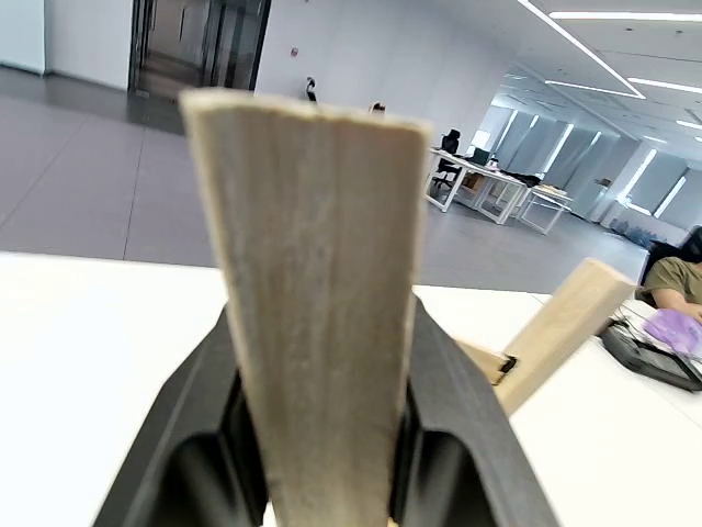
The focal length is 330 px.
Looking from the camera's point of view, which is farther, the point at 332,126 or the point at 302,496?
the point at 302,496

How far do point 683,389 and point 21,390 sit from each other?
1045 mm

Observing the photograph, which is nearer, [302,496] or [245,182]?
[245,182]

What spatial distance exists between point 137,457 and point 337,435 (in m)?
0.032

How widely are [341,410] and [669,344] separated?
102.4cm

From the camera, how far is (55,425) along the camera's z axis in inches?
9.20

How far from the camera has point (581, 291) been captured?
0.217 meters

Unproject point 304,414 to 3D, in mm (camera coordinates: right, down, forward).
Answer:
(-8, 24, 58)

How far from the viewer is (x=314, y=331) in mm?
54

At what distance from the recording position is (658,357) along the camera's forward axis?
2.262 ft

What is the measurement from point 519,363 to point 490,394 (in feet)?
0.691

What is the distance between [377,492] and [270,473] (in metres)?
0.021

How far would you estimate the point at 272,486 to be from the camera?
0.064m

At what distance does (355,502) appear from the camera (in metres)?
0.066

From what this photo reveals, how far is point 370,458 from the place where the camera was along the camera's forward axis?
0.200 feet

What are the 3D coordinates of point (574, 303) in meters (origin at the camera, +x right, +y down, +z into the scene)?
(0.149, 0.018, 0.218)

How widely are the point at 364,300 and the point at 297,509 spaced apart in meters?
0.048

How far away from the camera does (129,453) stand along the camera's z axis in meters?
0.052

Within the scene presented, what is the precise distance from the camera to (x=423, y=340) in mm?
63

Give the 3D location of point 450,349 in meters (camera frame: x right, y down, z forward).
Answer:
(0.019, 0.014, 0.062)
